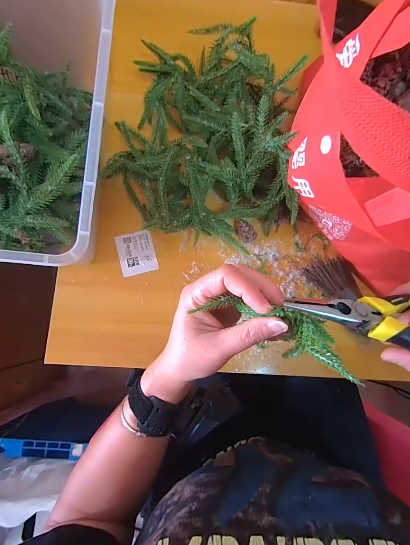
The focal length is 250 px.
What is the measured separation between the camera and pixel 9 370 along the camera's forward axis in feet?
1.787

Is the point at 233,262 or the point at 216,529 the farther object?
the point at 233,262

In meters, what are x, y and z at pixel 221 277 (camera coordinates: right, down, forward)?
(0.012, 0.004, 0.175)

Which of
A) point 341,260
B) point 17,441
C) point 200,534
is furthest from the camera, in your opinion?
point 17,441

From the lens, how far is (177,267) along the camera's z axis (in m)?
0.346

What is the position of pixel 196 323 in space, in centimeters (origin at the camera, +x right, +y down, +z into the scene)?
(-0.6, 4.0, 18.9)

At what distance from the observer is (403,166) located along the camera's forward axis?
110 millimetres

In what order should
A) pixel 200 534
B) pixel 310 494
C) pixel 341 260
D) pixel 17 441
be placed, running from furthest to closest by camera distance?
pixel 17 441, pixel 341 260, pixel 310 494, pixel 200 534

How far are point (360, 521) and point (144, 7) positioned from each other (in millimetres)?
671

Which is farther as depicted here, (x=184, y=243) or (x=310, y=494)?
(x=184, y=243)

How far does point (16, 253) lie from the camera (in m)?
0.195

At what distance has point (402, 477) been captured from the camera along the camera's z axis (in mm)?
326

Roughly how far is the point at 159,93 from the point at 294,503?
473 millimetres

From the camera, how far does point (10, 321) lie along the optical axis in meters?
0.547

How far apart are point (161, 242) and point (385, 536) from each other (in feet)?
1.126

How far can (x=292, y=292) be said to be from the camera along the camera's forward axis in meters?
0.345

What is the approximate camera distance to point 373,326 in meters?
0.171

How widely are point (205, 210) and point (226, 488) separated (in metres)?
0.302

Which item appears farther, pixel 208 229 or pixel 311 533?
pixel 208 229

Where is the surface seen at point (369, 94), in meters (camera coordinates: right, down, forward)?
(0.061, -0.065, 0.094)

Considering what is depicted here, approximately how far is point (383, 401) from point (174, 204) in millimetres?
984

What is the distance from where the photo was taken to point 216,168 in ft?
1.029

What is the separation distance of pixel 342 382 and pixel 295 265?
0.676 ft
